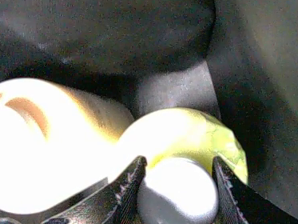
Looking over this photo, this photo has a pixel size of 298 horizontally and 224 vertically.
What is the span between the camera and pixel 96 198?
9.6cm

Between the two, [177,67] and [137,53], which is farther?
[177,67]

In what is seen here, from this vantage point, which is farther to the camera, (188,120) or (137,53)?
(137,53)

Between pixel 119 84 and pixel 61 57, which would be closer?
pixel 61 57

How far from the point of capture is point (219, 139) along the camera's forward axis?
16.0 centimetres

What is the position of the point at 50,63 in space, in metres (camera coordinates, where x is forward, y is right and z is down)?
(0.186, -0.055, -0.027)

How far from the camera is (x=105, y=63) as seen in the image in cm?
20.2

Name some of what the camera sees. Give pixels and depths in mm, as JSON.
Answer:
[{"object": "yellow-green bottle", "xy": [188, 133], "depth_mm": 159}, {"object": "beige bottle", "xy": [28, 141], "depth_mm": 143}]

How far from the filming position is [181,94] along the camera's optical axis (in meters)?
0.273

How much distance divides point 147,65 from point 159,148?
8.8 cm

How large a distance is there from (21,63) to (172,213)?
0.391 feet

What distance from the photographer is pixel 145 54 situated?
20.6 centimetres

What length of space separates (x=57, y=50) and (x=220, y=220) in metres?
0.122

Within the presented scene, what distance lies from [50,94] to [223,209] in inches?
4.03

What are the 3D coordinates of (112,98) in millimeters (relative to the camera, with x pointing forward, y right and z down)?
(273, -30, -11)

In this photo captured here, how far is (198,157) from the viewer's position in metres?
0.153

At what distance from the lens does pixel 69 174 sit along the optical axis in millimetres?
162

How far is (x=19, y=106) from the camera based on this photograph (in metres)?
0.151
